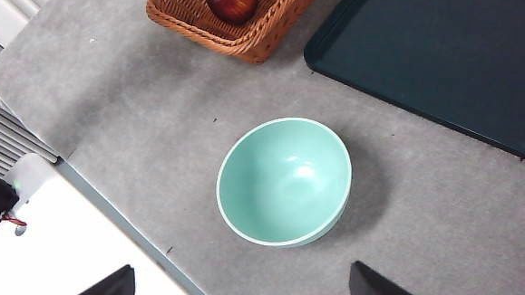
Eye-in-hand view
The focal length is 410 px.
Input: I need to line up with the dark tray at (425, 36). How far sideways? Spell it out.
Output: Right by seven inches
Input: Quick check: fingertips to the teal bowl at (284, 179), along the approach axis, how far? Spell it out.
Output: Eleven inches
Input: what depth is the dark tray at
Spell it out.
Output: Sixteen inches
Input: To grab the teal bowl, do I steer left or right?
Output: Right
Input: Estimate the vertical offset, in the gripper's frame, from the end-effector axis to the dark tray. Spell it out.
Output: Up by two inches
